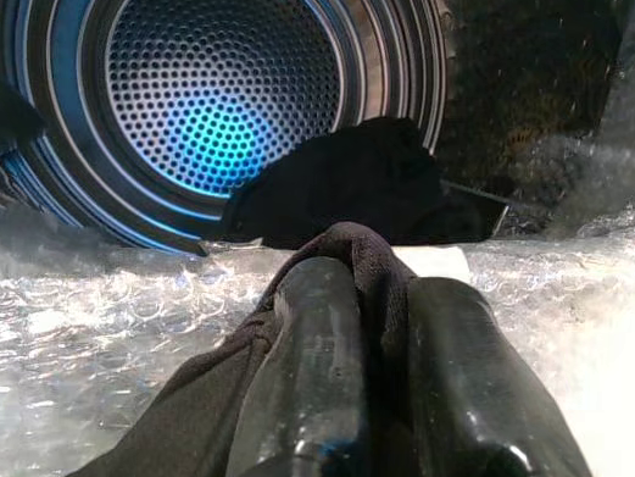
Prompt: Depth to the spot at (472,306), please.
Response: approx. 7.4 cm

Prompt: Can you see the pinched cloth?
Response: yep

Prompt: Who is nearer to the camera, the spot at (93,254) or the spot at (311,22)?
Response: the spot at (93,254)

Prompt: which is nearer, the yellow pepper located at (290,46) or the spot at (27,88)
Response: I can't tell, because I don't see any yellow pepper.

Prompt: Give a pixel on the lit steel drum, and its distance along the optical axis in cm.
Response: (215,95), 69.5 cm

